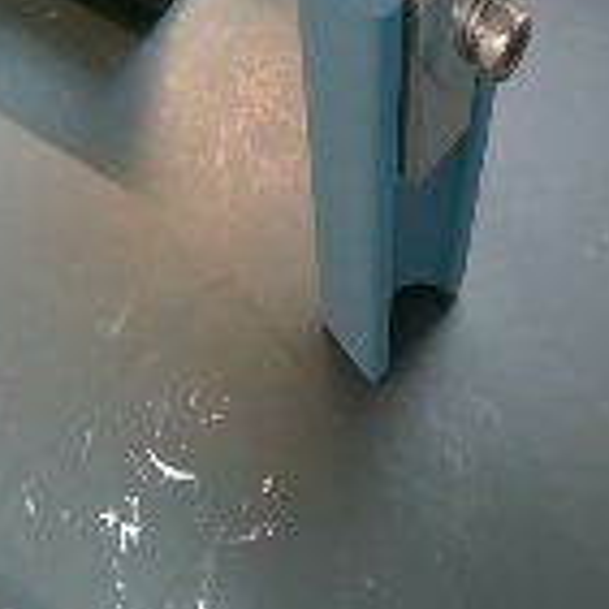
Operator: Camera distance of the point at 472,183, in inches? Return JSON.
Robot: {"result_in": 6.9}
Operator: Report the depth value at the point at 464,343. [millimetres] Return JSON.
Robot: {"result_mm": 195}
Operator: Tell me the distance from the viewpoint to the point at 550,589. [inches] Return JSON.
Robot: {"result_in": 6.7}
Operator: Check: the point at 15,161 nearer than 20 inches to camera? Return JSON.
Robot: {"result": true}
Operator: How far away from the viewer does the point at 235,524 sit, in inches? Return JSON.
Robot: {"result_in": 6.9}
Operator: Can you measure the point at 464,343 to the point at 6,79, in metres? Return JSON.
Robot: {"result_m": 0.164}
